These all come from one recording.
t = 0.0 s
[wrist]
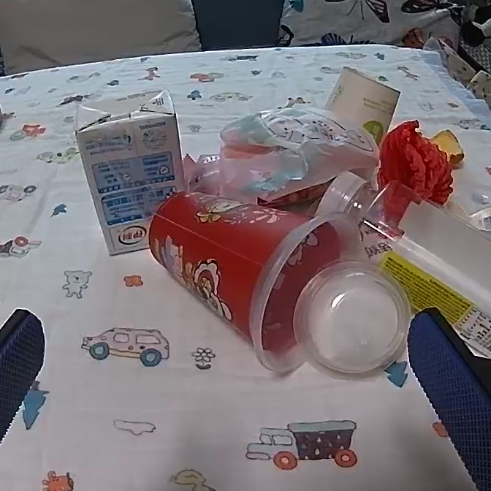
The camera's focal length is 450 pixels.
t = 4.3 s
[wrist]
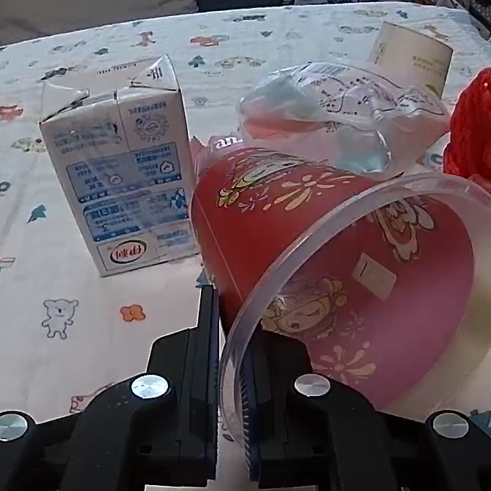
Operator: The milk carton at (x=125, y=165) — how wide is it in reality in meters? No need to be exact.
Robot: 0.06 metres.
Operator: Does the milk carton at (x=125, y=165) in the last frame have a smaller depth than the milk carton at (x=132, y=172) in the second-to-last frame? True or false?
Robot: True.
